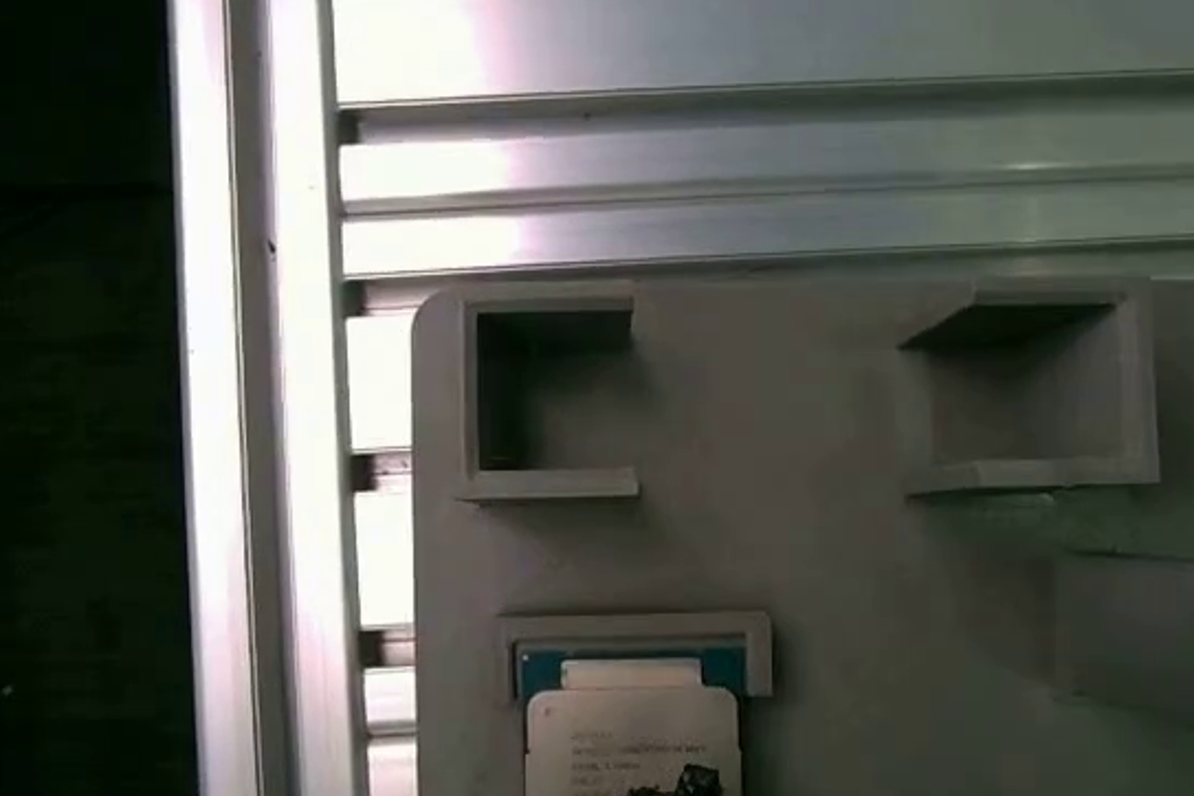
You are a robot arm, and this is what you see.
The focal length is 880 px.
To pick up the grey holder block seen at (1032,383), how wide is it across?
[a] 5.0cm
[b] 8.5cm
[c] 2.9cm
a
If I'm looking through this camera, how far away is the grey holder block seen at (1032,383)?
[a] 50.8cm
[b] 30.8cm
[c] 18.6cm
[d] 84.0cm
c
